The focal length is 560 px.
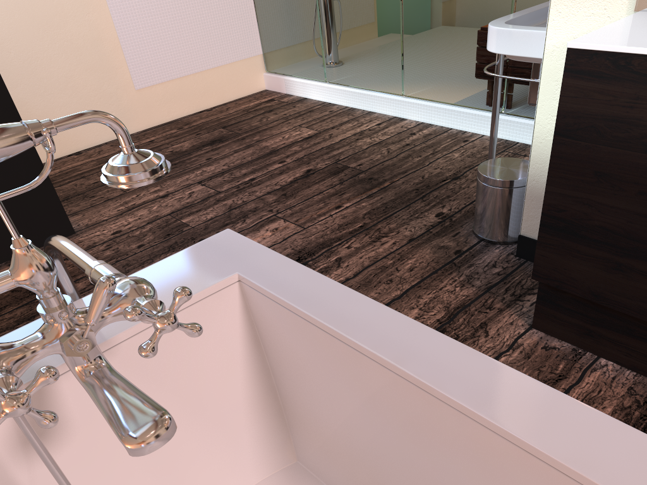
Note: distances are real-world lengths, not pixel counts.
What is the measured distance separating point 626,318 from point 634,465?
1.04 m

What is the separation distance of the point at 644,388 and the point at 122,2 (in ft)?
11.3

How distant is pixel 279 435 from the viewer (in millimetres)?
1055

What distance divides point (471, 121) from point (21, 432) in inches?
114

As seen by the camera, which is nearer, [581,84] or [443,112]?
[581,84]

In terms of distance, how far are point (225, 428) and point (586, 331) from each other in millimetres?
1112

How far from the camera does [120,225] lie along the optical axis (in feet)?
8.58

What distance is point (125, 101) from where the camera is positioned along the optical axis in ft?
12.0

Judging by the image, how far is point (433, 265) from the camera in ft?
6.85

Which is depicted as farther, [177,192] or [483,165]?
[177,192]

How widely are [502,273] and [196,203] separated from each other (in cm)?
150

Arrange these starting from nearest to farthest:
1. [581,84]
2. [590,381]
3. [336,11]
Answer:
[581,84] < [590,381] < [336,11]

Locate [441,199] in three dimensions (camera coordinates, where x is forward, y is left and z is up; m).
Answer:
(2.53, -0.53, 0.29)

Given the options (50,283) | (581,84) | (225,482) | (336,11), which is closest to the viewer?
(50,283)

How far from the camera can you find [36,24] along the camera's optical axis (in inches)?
124

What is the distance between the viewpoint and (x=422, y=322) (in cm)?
182

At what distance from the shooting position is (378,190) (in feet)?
8.76

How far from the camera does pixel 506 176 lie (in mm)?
2016

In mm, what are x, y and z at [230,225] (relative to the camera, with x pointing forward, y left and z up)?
(2515, 416, 179)

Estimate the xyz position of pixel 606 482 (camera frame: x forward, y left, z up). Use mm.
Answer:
(554, -280, -216)

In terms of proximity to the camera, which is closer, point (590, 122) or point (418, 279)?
point (590, 122)

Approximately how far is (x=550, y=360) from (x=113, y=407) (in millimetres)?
1372

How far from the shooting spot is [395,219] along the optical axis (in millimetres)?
2413
